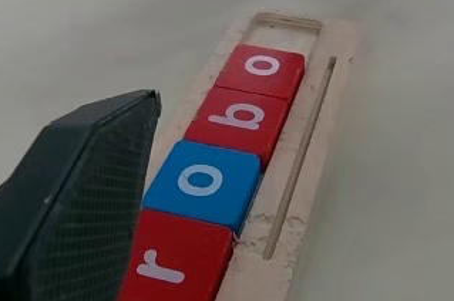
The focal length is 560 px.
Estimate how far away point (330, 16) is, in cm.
28.7
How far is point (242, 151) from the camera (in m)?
0.186
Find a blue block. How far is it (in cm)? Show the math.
Location: (204, 182)
Edge pixels: (160, 170), (252, 195)
Span in pixels = sqrt((252 - 160)^2 + (195 - 170)^2) = 95 px
True span: about 3.1 cm
Distance from the camera = focal length * true span / span in pixels = 560 * 3.1 / 95 = 18.3 cm
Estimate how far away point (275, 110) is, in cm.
20.5
